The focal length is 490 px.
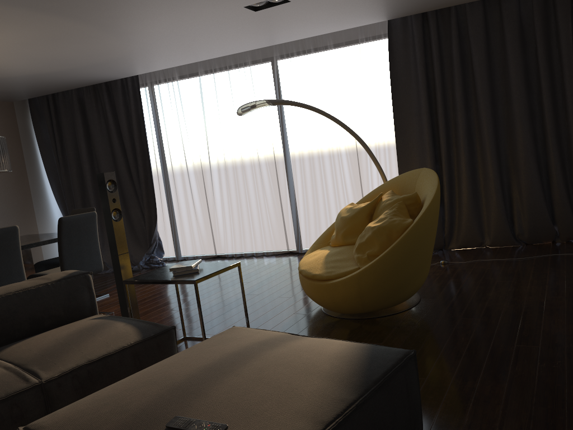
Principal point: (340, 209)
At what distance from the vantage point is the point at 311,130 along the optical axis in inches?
238

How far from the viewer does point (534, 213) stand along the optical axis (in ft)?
16.6

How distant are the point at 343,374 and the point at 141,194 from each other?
576 centimetres

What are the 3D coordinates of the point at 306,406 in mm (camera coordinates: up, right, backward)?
(-627, -108, -1570)

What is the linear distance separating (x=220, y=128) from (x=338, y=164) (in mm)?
1711

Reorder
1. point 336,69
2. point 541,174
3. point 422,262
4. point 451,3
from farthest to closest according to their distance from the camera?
1. point 336,69
2. point 541,174
3. point 451,3
4. point 422,262

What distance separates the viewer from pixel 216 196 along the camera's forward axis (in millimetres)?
6582

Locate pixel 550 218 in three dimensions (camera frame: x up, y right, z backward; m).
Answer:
(-0.09, 2.16, -5.07)

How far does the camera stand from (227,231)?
21.7ft

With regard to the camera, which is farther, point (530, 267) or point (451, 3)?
point (451, 3)

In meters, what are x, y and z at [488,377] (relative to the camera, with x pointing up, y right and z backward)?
(-0.84, 0.74, -2.46)

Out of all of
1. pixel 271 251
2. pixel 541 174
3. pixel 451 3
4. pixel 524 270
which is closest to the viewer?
pixel 524 270

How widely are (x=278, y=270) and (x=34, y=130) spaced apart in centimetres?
453

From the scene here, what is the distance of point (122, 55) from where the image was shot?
517 centimetres

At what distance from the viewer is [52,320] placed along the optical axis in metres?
2.88

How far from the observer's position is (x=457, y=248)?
5.45 metres

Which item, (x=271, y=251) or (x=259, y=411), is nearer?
(x=259, y=411)

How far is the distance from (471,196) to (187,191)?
3.80 meters

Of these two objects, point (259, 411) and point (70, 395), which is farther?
point (70, 395)

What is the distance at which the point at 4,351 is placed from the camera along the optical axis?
7.99ft

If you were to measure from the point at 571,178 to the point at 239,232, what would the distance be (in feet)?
13.4

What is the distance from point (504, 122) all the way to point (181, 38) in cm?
335

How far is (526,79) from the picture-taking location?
4.88 meters
